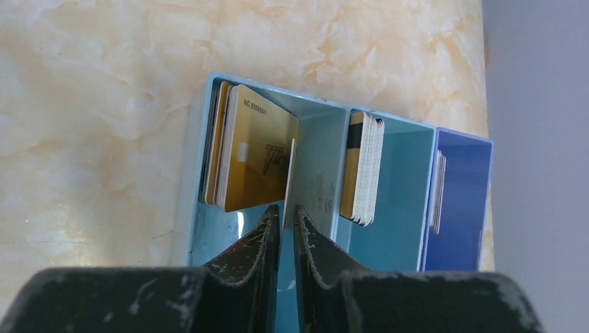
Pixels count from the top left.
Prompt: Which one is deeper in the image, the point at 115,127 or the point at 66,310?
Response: point at 115,127

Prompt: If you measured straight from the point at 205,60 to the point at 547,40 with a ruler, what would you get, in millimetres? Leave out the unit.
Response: 373

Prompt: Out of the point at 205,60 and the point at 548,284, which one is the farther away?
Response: point at 548,284

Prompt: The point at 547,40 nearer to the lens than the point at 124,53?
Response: No.

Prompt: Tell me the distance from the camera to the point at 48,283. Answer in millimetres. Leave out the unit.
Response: 32

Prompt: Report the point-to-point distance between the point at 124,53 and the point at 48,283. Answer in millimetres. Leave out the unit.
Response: 175

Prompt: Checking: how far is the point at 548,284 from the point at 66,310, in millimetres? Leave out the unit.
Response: 512

